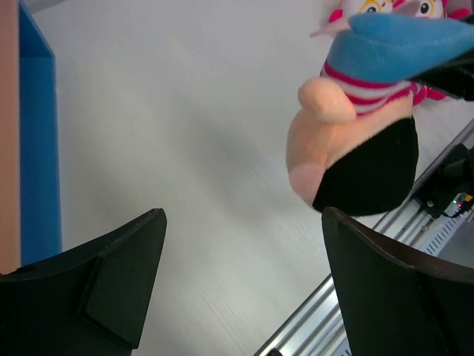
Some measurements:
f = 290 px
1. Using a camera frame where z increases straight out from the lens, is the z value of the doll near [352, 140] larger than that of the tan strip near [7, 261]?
No.
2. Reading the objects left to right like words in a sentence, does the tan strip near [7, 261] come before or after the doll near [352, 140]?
Before.
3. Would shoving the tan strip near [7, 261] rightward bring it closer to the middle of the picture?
Yes.
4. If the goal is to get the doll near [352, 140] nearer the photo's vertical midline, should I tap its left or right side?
Right.
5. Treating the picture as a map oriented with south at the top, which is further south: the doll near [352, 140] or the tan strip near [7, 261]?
The doll.
